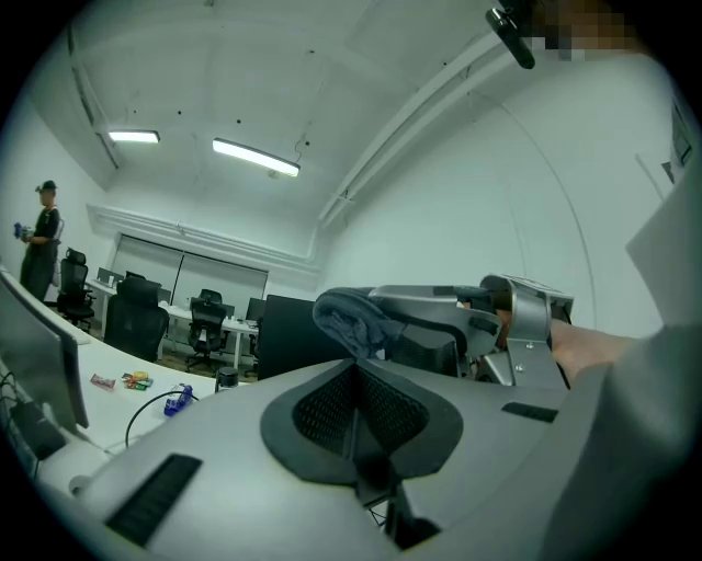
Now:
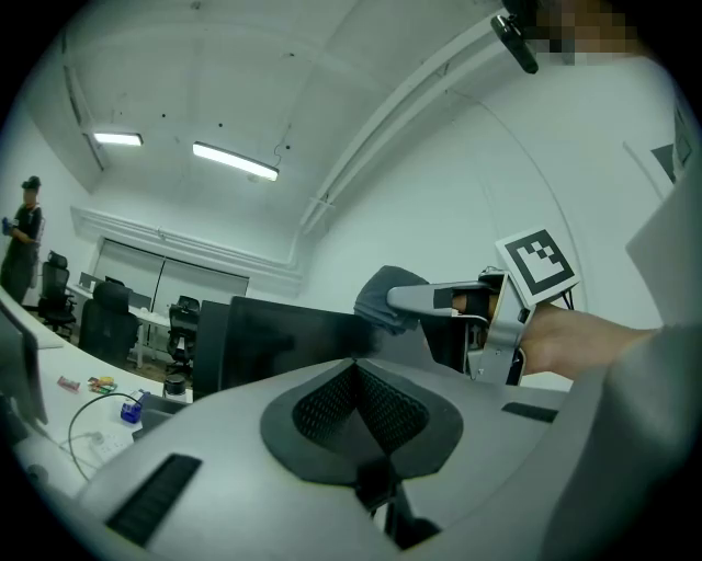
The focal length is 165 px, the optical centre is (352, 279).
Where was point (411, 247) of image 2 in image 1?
[436, 245]
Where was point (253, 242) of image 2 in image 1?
[273, 237]
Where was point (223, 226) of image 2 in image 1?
[242, 221]
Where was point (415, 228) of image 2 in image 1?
[439, 227]
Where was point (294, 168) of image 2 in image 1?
[315, 164]
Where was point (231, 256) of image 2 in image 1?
[252, 251]
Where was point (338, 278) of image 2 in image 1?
[359, 273]
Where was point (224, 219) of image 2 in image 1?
[243, 214]
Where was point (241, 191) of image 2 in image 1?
[260, 186]
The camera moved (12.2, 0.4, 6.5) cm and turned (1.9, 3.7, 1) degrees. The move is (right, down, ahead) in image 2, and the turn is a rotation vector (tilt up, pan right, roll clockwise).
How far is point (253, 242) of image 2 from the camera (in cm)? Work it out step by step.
In image 1: (273, 237)
Lens distortion: too large to triangulate
Depth ≈ 267.9 cm
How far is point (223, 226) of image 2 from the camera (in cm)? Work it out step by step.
In image 1: (242, 221)
Lens distortion: too large to triangulate
Depth ≈ 241.1 cm
